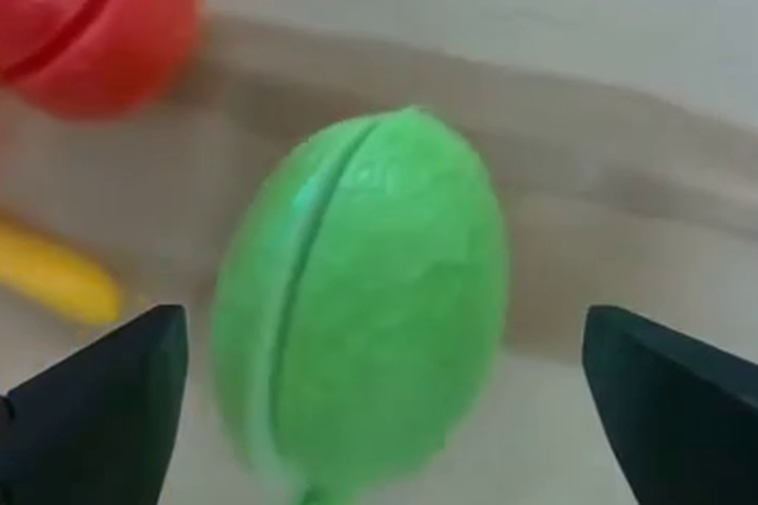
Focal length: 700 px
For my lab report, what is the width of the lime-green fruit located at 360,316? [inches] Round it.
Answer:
Just about 2 in.
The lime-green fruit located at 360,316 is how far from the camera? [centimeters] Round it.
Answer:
11 cm, roughly.
